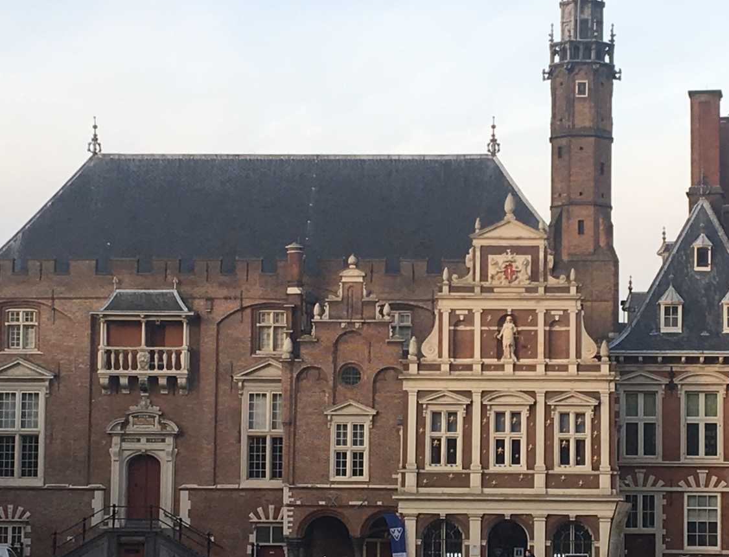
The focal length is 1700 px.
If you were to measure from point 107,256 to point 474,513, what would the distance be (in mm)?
19518

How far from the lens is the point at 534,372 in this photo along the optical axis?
61973 mm

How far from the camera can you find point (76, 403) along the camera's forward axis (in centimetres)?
6696

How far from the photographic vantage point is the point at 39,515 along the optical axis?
66.5 metres

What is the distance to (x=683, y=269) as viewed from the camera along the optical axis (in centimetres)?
6654

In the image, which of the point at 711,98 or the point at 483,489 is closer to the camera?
the point at 483,489

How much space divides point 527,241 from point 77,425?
19134mm

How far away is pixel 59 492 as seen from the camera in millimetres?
66595

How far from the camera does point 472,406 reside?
62075mm

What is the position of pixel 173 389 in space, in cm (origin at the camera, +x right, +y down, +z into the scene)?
(-743, 434, 6672)

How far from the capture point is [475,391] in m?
62.1

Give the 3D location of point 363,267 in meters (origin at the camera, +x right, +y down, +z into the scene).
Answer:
(-0.02, -0.42, 66.46)

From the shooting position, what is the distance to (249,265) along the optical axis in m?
66.7

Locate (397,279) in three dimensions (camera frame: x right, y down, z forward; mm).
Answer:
(1295, 38, 66515)

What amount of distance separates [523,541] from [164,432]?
14724mm

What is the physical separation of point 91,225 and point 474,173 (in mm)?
16061

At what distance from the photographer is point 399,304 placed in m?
66.4

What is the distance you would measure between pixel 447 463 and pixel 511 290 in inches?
266

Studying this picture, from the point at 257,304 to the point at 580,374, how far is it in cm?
1323
